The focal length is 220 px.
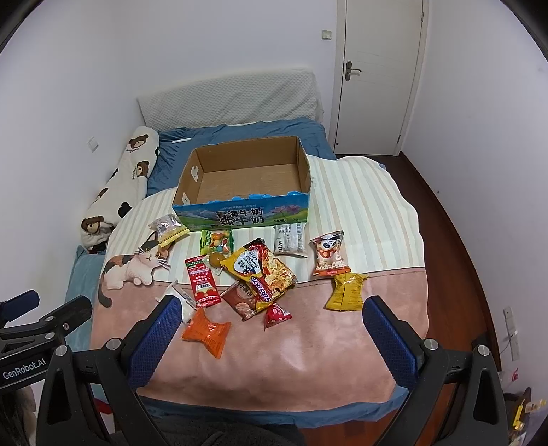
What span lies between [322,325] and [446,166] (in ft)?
6.225

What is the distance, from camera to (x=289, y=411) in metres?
0.337

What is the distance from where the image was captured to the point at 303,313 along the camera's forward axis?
425 millimetres

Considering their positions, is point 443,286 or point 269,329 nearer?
point 269,329

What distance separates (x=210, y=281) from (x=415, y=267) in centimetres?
50.9

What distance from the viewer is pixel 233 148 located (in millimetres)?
652

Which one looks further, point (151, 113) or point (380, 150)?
point (380, 150)

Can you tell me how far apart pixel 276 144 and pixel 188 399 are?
73.7 cm

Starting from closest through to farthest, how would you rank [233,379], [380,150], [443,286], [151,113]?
[233,379] < [443,286] < [151,113] < [380,150]

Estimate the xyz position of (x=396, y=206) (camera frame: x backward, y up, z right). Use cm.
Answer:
(-54.7, 5.1, 34.7)

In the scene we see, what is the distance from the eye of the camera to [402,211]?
0.534 m

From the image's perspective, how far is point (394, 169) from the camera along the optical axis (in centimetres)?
203.1

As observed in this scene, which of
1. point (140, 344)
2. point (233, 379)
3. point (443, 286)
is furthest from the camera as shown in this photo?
point (443, 286)

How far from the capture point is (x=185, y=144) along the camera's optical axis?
1566mm

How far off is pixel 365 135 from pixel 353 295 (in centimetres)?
204.9

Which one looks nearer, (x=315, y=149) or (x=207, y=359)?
(x=207, y=359)

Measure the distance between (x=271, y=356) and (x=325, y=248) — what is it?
0.860ft

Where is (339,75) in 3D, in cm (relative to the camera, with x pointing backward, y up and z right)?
(-151.6, 129.0, 56.8)

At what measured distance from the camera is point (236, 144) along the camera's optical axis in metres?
0.641

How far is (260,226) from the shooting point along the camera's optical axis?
56.1 cm

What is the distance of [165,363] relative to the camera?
0.367 m

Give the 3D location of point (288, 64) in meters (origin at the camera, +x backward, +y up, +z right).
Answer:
(-1.448, 1.311, 0.120)

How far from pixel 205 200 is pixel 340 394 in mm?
627
